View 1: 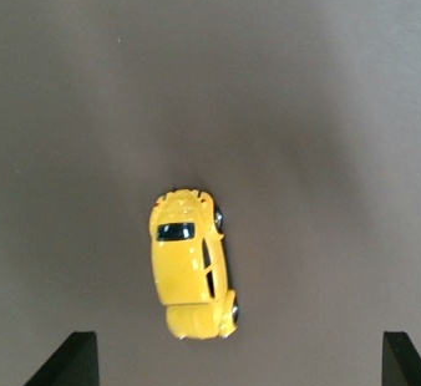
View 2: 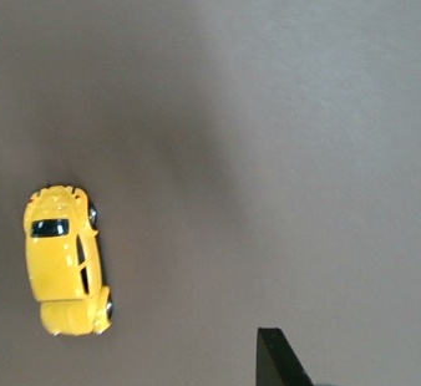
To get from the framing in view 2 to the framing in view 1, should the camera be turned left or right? Left
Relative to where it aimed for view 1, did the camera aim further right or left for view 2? Right
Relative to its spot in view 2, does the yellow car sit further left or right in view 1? Right
